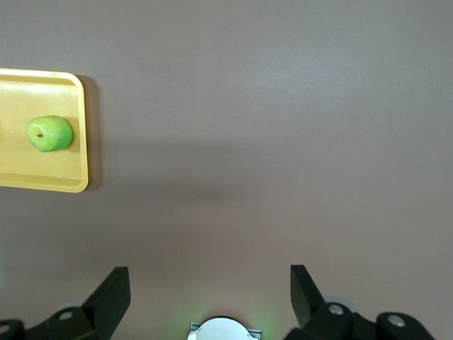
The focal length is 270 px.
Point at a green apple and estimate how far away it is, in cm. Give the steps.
Location: (49, 132)
Opposite edges: (46, 116), (52, 150)
Span in pixels = √((52 − 46)² + (150 − 116)²) = 35 px
Actual span ≈ 7.0 cm
Distance = focal length × actual span / span in pixels = 270 × 7.0 / 35 = 54.0 cm
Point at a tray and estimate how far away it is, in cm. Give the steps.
Location: (32, 95)
Opposite edges: (44, 71), (44, 189)
Span in pixels = 189 − 71 = 118 px
Actual span ≈ 26.1 cm
Distance = focal length × actual span / span in pixels = 270 × 26.1 / 118 = 59.7 cm
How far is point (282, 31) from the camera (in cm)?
53.5
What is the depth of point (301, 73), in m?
0.550
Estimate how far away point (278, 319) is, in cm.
69.2
